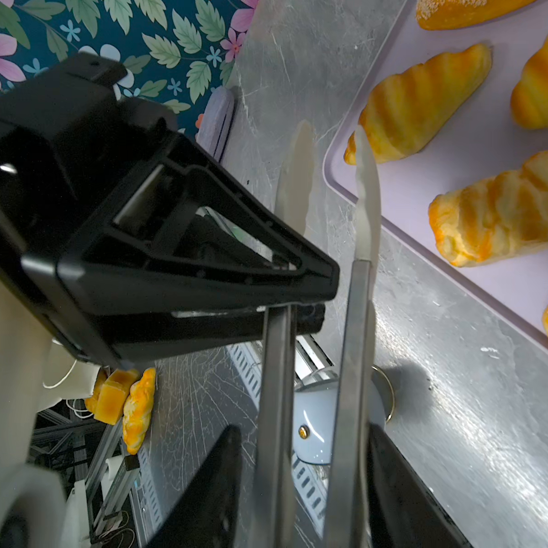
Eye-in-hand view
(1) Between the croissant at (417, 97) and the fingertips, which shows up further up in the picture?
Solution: The croissant at (417, 97)
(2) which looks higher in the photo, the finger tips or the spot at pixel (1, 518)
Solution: The finger tips
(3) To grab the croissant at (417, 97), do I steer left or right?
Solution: Right
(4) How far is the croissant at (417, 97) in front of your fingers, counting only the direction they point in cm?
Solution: 24.8 cm
